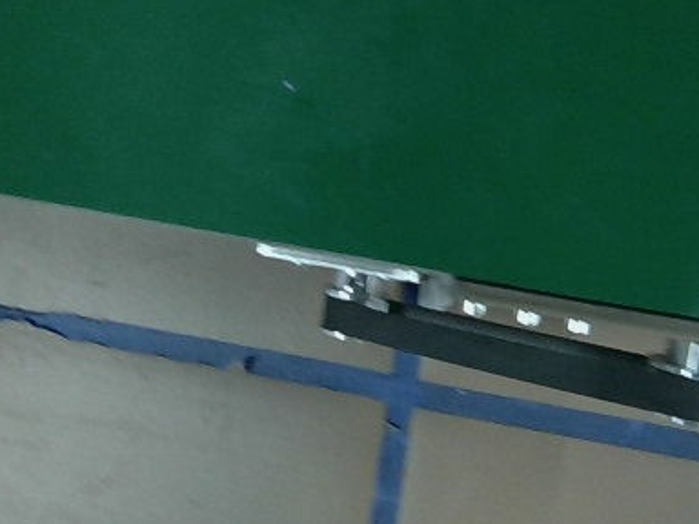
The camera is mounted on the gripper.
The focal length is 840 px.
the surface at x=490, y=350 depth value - 227 mm
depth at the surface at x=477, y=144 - 206 mm
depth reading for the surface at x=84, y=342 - 322 mm
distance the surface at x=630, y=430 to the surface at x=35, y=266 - 224 mm
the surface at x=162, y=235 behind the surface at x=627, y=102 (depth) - 116 mm
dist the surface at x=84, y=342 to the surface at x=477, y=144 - 183 mm
